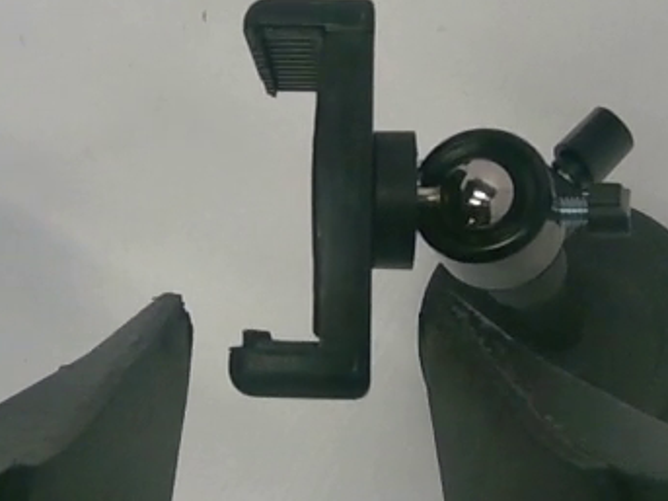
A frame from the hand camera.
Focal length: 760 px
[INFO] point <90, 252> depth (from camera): 39cm.
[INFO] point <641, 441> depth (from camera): 8cm.
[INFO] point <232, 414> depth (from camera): 34cm.
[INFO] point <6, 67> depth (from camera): 45cm.
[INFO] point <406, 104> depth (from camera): 35cm.
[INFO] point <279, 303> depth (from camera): 35cm.
